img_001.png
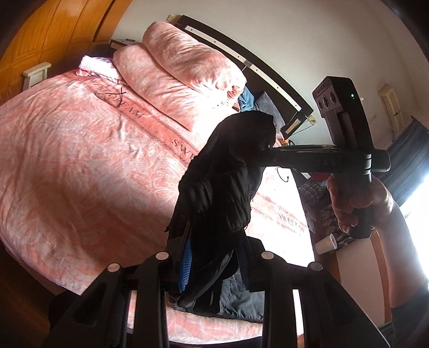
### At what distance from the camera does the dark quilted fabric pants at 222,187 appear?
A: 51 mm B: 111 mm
B

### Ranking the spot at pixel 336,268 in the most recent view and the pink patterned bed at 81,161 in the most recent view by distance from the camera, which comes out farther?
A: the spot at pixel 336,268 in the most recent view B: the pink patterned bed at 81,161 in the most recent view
A

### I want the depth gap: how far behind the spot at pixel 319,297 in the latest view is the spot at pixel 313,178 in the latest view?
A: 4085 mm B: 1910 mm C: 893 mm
B

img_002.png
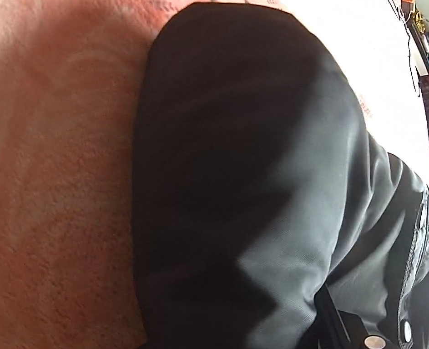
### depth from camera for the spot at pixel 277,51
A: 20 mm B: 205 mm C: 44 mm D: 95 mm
D

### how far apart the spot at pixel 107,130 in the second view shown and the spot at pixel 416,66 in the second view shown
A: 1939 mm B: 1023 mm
A

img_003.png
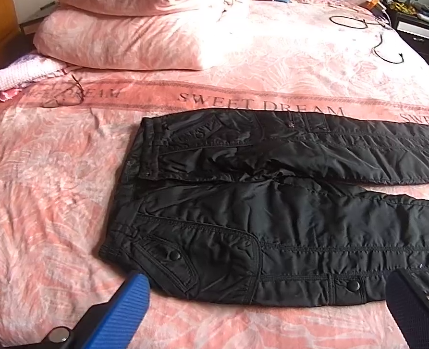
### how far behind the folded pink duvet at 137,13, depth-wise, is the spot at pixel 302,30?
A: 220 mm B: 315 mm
B

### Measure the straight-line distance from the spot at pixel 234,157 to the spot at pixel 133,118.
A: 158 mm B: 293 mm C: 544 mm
B

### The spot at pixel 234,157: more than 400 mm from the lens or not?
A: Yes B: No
A

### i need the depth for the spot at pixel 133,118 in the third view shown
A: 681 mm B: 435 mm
A

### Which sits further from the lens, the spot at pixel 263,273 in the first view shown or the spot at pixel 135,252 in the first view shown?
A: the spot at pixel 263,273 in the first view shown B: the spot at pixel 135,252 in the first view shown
B

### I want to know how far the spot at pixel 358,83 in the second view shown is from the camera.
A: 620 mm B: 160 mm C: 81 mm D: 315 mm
D

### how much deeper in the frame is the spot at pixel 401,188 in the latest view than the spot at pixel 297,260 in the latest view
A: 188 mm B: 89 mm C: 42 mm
B

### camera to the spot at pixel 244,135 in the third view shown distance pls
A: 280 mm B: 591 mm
B

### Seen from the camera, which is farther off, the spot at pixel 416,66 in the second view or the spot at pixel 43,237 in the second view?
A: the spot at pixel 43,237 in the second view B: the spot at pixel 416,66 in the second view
B

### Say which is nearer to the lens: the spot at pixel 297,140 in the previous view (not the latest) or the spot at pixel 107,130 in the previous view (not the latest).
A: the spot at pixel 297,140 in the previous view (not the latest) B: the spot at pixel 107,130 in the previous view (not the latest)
A

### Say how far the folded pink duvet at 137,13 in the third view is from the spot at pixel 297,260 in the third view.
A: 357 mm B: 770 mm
B

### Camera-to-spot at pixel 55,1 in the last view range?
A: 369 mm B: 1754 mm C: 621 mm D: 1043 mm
B

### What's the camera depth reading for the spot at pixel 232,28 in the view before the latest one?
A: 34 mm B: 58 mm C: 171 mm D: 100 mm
D

